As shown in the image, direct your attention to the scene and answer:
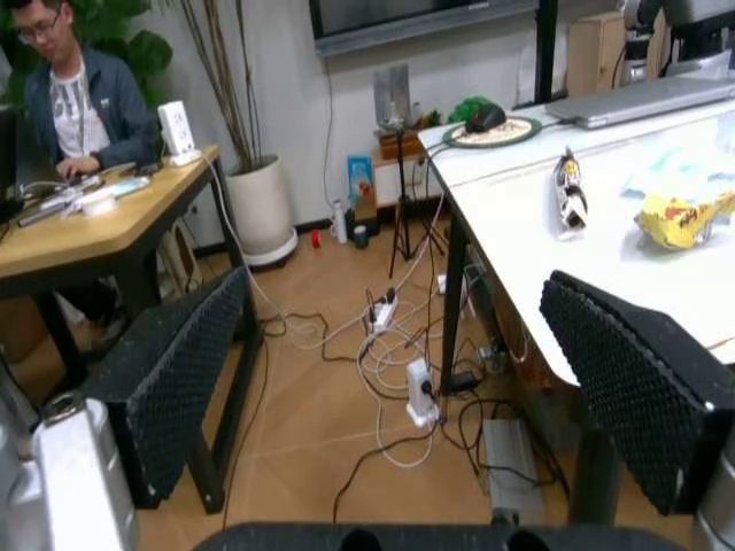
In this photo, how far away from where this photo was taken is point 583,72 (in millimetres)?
2376

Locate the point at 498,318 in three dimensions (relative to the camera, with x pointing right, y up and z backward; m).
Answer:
(0.484, -0.122, -1.367)

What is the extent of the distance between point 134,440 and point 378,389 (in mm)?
1442

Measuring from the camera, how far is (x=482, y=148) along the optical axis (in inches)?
29.50

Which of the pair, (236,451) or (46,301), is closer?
(236,451)

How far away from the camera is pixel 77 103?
160.4 cm

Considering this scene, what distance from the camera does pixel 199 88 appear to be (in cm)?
246.8

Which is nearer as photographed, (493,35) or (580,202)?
(580,202)

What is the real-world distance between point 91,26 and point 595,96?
91.41 inches

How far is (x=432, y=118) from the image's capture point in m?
2.321

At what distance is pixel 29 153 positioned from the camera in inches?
50.21

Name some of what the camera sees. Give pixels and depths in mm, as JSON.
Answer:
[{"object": "power strip", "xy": [422, 396], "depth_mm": 1277}]

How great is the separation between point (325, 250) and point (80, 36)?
5.116 feet

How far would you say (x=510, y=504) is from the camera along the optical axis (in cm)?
100.9

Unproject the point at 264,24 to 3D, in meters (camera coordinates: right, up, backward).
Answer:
(-0.645, 1.178, -2.341)

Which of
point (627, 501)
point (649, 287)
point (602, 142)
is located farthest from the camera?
point (627, 501)

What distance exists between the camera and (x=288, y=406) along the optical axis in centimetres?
149.9

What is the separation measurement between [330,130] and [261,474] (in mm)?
1812
